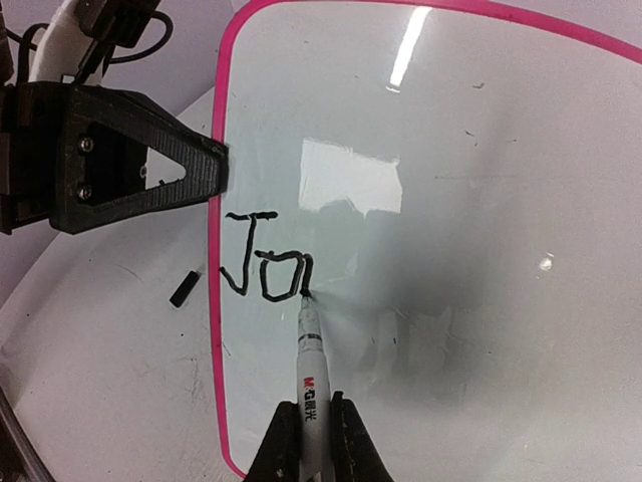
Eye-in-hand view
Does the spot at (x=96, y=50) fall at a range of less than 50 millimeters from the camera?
nope
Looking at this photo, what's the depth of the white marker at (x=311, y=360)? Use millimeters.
107
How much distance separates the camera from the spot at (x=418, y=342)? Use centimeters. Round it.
14
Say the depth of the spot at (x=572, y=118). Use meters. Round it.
0.09
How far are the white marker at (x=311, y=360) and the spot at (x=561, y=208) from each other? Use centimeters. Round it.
10
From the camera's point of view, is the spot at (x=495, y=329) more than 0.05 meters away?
yep
